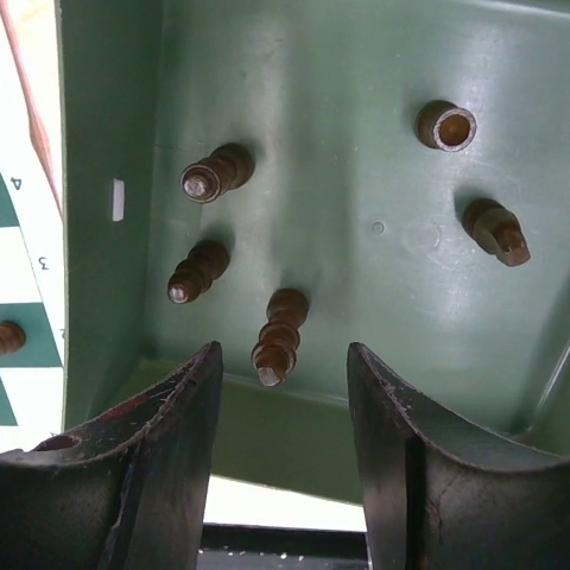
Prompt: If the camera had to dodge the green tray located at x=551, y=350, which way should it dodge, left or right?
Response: left

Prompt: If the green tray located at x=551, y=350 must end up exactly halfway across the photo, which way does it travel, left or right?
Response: left

